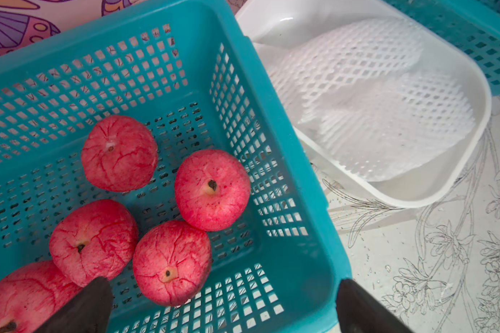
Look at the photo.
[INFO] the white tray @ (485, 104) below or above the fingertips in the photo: above
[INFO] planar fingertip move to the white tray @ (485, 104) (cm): right 23.8, then up 2.7
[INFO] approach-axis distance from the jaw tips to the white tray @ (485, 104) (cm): 15.5
